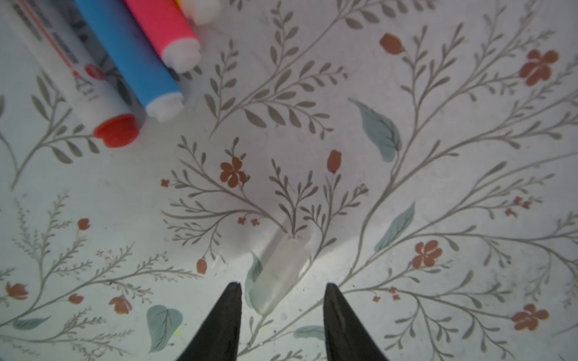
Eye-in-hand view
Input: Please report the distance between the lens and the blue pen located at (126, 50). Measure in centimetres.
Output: Approximately 7.4 cm.
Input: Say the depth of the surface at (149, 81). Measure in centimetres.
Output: Approximately 7.7 cm.
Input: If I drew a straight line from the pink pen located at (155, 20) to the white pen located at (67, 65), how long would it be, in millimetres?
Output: Approximately 37 mm.
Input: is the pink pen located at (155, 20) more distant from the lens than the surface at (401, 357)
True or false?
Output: False.
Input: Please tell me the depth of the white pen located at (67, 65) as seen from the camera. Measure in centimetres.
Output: Approximately 7.3 cm.
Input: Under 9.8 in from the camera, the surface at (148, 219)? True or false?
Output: True.
